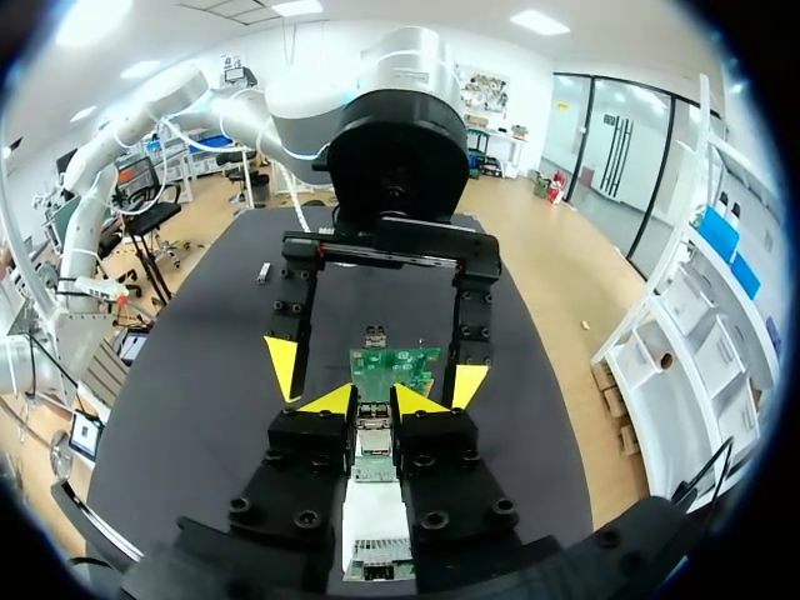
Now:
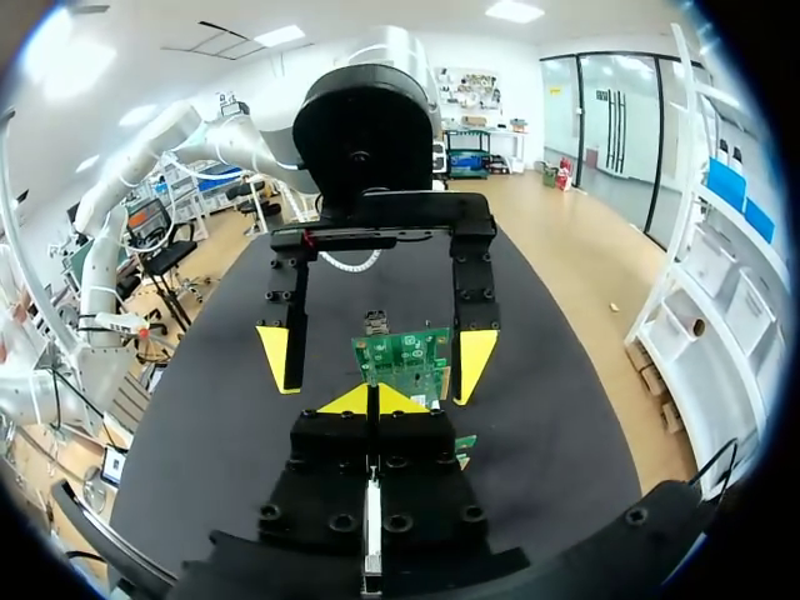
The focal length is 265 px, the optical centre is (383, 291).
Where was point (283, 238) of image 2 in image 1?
[296, 247]
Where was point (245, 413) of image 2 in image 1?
[226, 397]
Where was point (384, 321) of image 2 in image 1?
[383, 338]
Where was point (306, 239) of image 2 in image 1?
[319, 251]
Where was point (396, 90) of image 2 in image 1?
[448, 136]
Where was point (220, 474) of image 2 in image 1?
[200, 457]
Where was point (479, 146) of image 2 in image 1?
[476, 146]
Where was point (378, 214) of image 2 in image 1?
[395, 240]
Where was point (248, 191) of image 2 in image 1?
[238, 159]
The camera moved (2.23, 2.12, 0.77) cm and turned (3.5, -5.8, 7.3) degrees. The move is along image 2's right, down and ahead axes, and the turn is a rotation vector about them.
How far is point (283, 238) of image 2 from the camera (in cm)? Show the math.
Match in image 1: (296, 247)
Lens distortion: small
Corrected for the turn = (296, 247) rotated by (-3.5, 5.8, -7.3) degrees = (322, 274)
Disparity in x = 322 - 283 = 39 px
Pixels from centre = 322 - 383 = -61 px
Depth = (focal length * move right - pixels from centre * move ahead) / disparity = (265 * 2.23 - (-61) * 0.77) / 39 = (590.95 - (-46.97)) / 39 = 637.92 / 39 = 16.4 cm
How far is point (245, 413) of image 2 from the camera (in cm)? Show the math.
Match in image 1: (226, 397)
Lens distortion: too large to triangulate
Depth ≈ 28.2 cm
